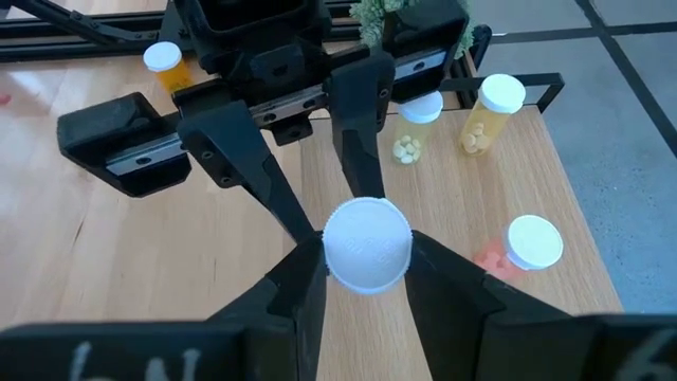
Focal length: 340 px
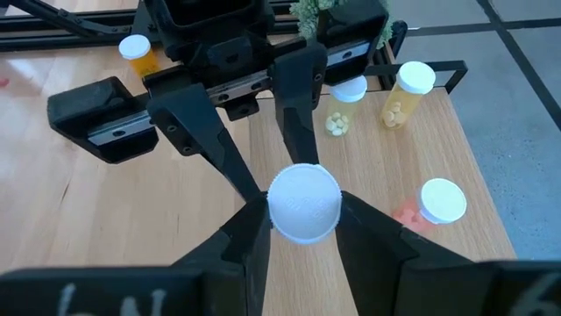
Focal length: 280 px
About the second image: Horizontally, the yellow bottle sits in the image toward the right.
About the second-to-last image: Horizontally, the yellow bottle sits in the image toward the right.
